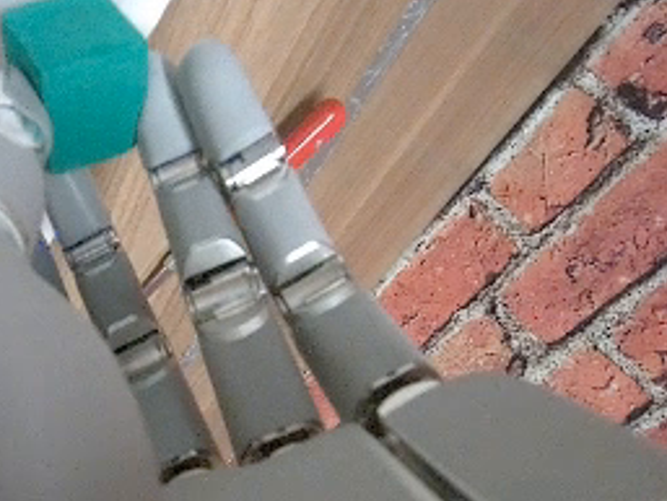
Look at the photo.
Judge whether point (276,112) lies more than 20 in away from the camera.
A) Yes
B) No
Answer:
B
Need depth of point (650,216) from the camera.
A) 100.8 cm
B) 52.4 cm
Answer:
B
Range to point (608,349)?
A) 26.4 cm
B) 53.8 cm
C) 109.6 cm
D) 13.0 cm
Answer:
B
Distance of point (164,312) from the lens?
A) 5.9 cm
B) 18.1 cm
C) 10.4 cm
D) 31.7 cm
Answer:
D
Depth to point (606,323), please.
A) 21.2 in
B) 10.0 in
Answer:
A
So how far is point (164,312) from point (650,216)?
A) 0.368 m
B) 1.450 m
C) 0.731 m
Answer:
A
